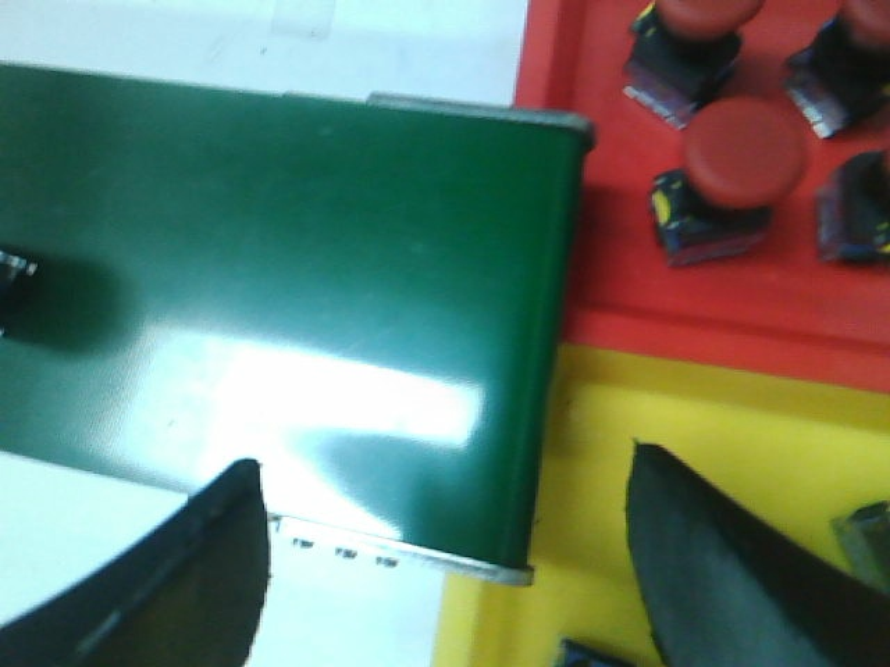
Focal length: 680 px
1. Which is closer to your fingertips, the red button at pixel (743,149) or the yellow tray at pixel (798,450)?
the red button
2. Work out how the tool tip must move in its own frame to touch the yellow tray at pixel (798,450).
0.135 m to the right, 0.072 m down and 0.136 m forward
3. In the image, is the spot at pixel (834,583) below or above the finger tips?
below
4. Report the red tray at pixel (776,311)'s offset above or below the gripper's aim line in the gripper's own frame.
0.024 m down
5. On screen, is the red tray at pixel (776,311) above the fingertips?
yes
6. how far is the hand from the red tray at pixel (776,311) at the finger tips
~0.209 m
